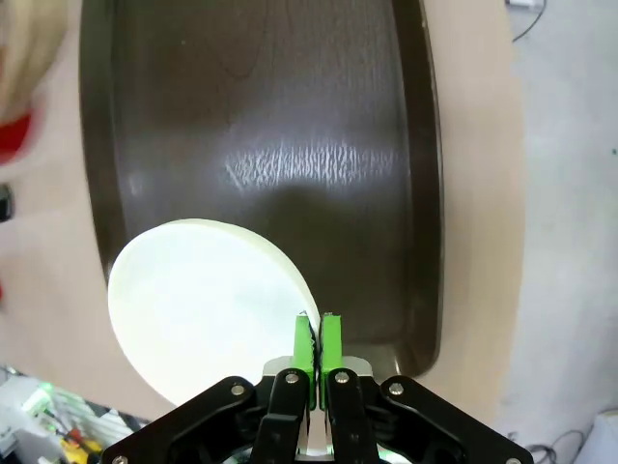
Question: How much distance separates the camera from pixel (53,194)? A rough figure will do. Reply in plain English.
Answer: Depth: 31 cm.

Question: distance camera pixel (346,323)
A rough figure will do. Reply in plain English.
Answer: I'd estimate 28 cm.

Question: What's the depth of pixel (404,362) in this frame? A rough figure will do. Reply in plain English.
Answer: Pixel (404,362) sits about 27 cm away.

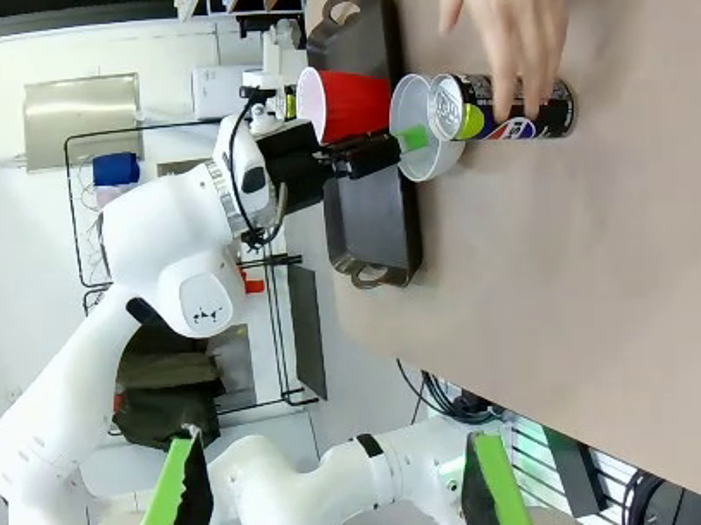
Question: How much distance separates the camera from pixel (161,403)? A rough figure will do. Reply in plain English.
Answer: Depth: 400 cm.

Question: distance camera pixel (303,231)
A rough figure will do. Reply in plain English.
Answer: I'd estimate 395 cm.

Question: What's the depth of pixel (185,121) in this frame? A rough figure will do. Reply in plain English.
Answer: Pixel (185,121) sits about 378 cm away.

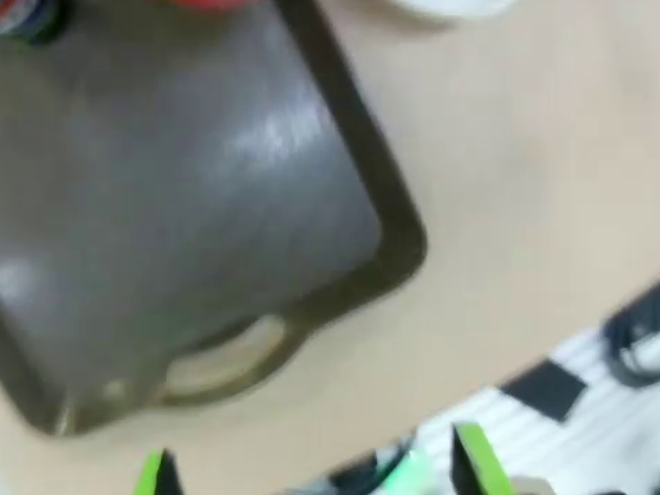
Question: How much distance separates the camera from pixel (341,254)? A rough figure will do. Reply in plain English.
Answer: Depth: 31 cm.

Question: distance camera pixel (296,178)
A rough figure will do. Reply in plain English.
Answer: I'd estimate 30 cm.

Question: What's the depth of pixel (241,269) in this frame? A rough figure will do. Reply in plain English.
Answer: Pixel (241,269) sits about 30 cm away.

